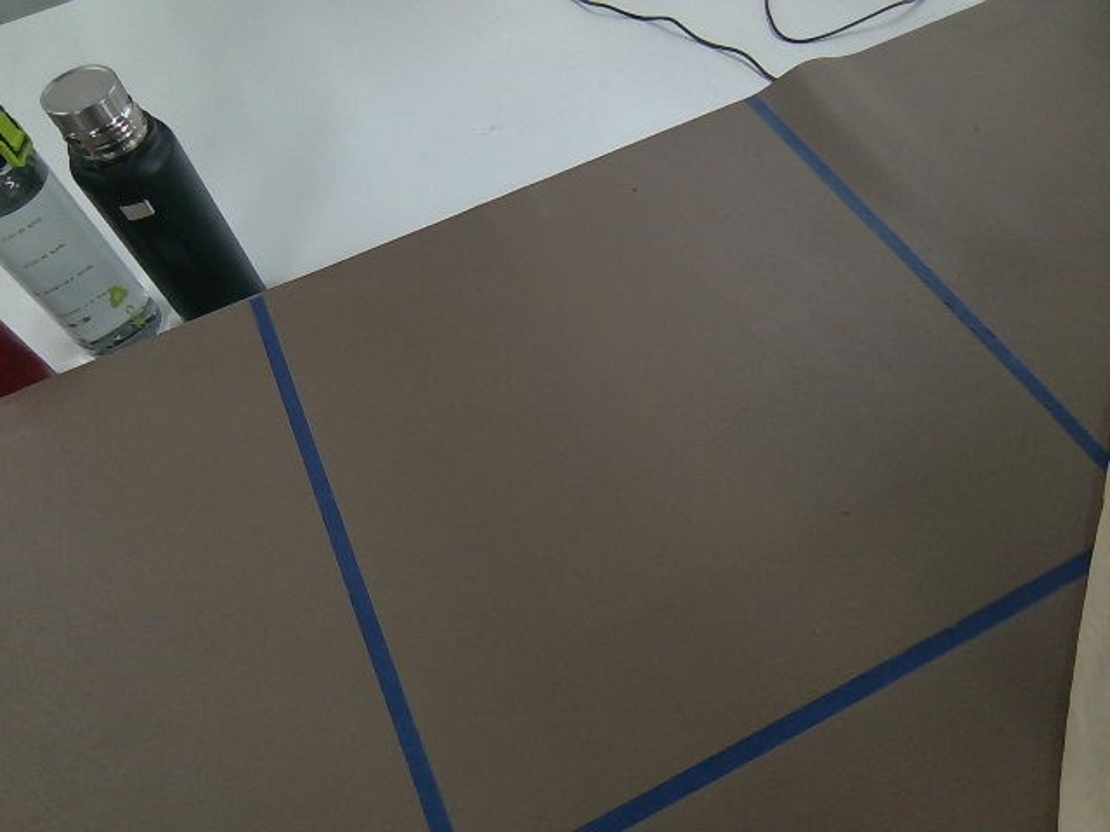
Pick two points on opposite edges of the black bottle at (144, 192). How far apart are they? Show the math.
True span ≈ 6.7 cm
Opposite edges: (104, 217), (192, 164)
Span in the image = √((192 − 104)² + (217 − 164)²) = 103 px
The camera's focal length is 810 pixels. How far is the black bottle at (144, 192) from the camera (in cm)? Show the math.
Depth = focal length × true span / span in the image = 810 × 6.7 / 103 = 52.7 cm
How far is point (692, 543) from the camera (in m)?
0.441
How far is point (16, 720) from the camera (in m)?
0.420
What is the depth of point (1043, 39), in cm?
63.2
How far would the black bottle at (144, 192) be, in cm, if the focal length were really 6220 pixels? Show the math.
Depth = focal length × true span / span in the image = 6220 × 6.7 / 103 = 404.6 cm
